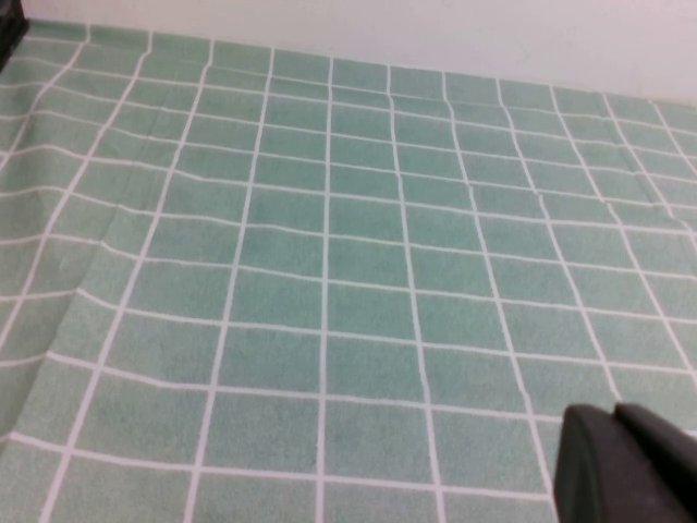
Q1. What is the distance between the camera and point 247,256?
(1) 331 mm (2) 204 mm (3) 126 mm (4) 78 mm
A1. 1

Q2. Distance, point 145,250 to point 566,252?
(1) 330 mm (2) 232 mm
A2. 2

Q3. please estimate depth for point 145,250
(1) 321 mm (2) 705 mm
A3. 1

Q4. What distance separates point 566,252 from the camera?
(1) 380 mm (2) 221 mm
A4. 1

Q5. Say which is more distant from the camera: point 148,41 or point 104,166.
(1) point 148,41 (2) point 104,166
A5. 1

Q6. In terms of distance to the camera, which is greater: point 264,136 or point 671,44?
(1) point 671,44 (2) point 264,136
A6. 1

Q7. How far is point 104,166 away from point 671,44?
(1) 745 mm (2) 431 mm
A7. 2

